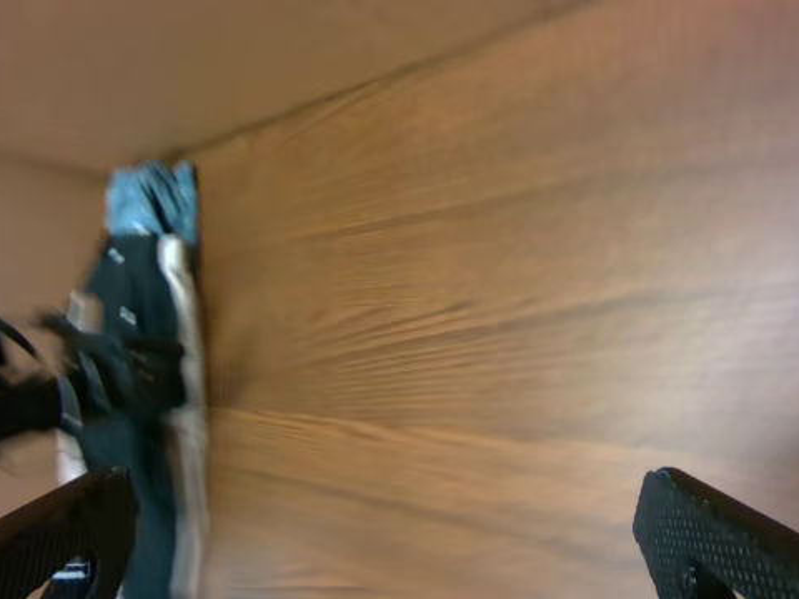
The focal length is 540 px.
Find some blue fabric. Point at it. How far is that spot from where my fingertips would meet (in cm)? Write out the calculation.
Where the fingertips would meet: pixel (385, 495), depth ≈ 9.5 cm
Blue fabric: pixel (152, 192), depth ≈ 78.6 cm
Forward = object depth - fingertip depth = 78.6 - 9.5 = 69.1 cm
Right of the fingertips ≈ -34.1 cm
Down from the fingertips ≈ -18.8 cm
Distance = sqrt(forward^2 + right^2 + down^2) = sqrt(69.1^2 + (-34.1)^2 + (-18.8)^2) = 79.3 cm
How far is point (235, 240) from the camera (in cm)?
73.0
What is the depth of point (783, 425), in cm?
34.9
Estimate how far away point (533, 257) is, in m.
0.467
